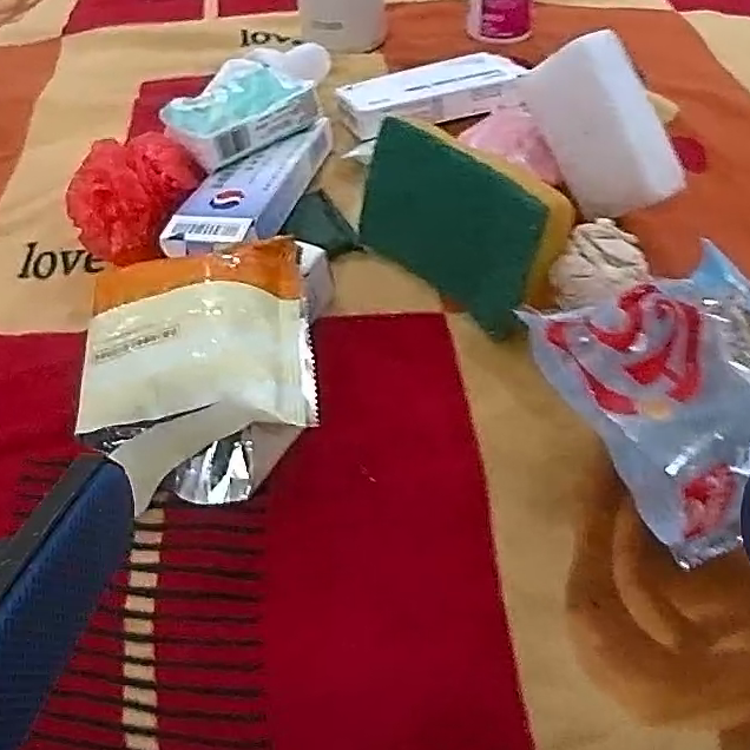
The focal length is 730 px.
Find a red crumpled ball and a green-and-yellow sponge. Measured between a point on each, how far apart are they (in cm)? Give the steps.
Red crumpled ball: pixel (127, 189), depth ≈ 33.4 cm
Green-and-yellow sponge: pixel (461, 222), depth ≈ 31.8 cm
Offset in the image plane ≈ 16.4 cm
Depth offset = 33.4 - 31.8 = 1.6 cm
Total distance = √(offset in the image plane² + depth offset²) = √(16.4² + 1.6²) = 16.5 cm
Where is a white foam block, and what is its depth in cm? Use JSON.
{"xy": [600, 123], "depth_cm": 33.9}
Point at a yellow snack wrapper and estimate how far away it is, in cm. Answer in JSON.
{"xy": [198, 357], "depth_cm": 24.8}
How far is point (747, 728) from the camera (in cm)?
19.4
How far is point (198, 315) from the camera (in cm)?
26.0
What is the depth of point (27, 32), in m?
0.565
